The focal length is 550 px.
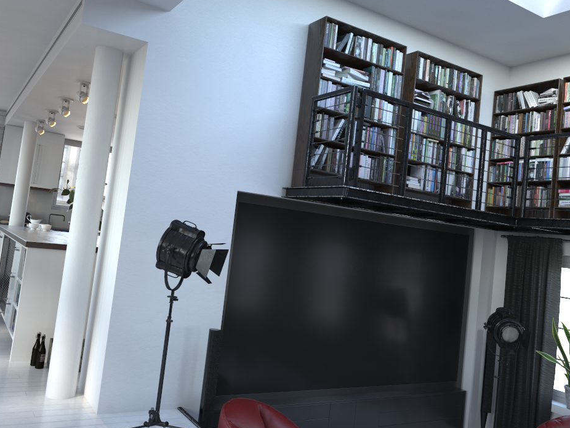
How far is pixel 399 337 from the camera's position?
20.1ft

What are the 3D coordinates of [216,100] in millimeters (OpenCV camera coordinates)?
(-601, -1002, 4790)

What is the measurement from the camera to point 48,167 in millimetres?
10403

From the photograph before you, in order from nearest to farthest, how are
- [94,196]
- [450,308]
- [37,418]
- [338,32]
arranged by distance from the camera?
1. [37,418]
2. [94,196]
3. [338,32]
4. [450,308]

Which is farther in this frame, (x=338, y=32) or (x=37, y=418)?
(x=338, y=32)

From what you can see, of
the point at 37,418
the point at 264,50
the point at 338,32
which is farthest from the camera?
the point at 338,32

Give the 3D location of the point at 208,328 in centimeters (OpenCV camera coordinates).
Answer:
(-67, 100, 481)

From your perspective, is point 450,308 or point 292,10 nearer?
point 292,10

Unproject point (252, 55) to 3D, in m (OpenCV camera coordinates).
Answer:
(-0.30, -1.46, 4.96)

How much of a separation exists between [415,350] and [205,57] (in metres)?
3.97

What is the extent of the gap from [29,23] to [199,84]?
1.97m

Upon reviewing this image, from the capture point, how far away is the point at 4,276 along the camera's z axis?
728 cm

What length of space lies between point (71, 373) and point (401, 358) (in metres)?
3.46

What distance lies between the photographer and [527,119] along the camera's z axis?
6.31m

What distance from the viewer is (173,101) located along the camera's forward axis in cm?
458

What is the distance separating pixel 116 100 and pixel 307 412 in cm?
347

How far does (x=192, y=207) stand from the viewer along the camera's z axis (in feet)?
15.4

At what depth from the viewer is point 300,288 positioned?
5.44m

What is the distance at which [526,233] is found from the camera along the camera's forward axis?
6461 millimetres

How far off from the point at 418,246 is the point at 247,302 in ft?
7.38

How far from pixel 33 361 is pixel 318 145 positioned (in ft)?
11.5

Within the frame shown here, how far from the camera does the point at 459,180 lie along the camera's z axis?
605 centimetres
